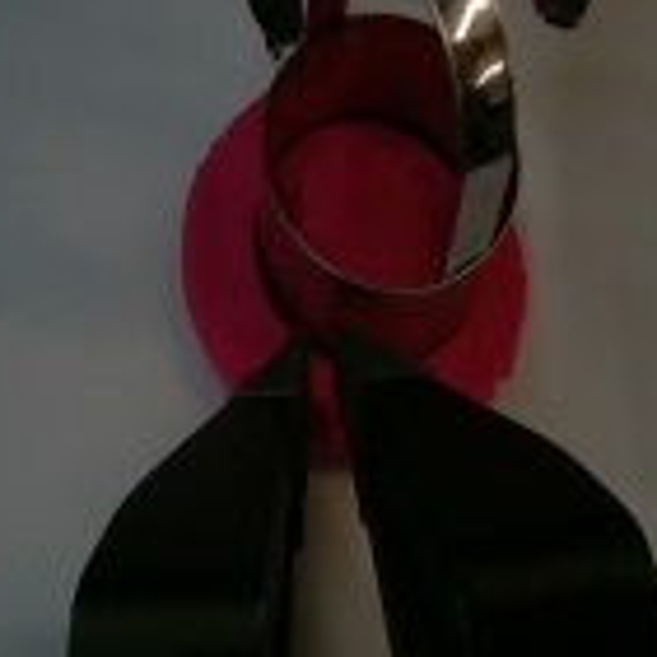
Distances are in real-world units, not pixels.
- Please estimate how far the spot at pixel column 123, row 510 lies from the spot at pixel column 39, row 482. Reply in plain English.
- approx 3.3 inches
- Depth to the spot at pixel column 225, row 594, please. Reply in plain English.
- Approximately 2.9 inches.
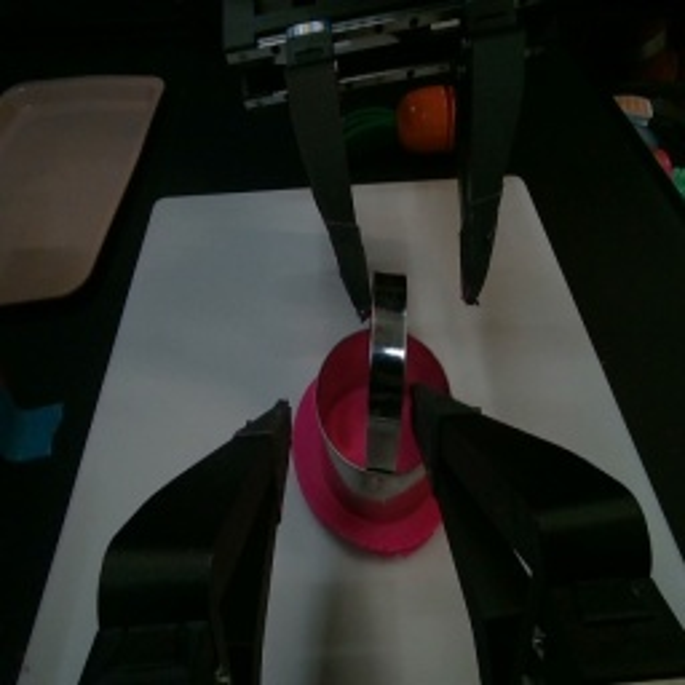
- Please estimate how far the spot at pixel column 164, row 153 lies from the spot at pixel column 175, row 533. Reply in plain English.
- approx 12.7 inches
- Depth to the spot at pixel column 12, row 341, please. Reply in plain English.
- Approximately 9.7 inches.
